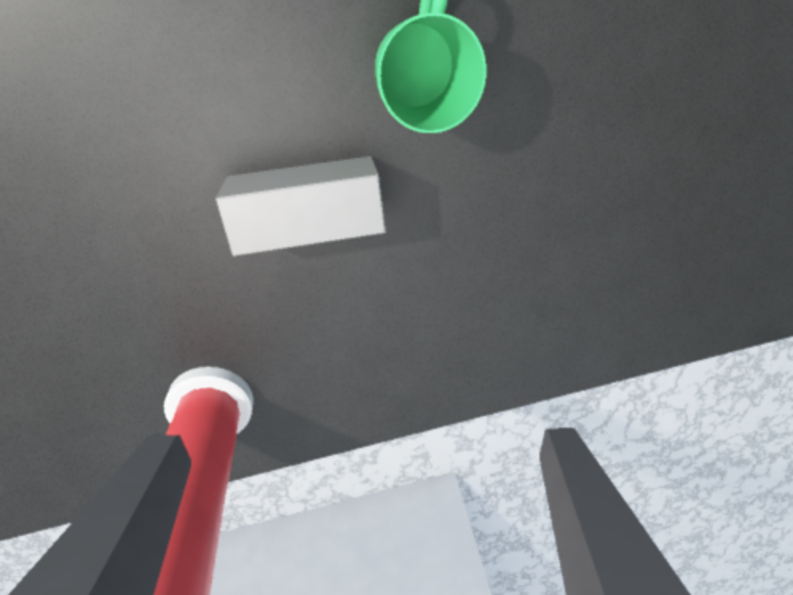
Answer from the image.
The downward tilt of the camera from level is 61 deg.
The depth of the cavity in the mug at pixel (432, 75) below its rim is 77mm.
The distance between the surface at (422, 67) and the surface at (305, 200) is 153mm.
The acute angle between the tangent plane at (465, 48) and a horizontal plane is 85 deg.
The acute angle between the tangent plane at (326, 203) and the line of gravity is 90 deg.
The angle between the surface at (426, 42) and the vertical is 90 deg.
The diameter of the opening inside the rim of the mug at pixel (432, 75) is 77mm.
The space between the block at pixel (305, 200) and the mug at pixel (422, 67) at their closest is 46mm.
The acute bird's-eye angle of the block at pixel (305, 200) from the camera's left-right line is 6 deg.
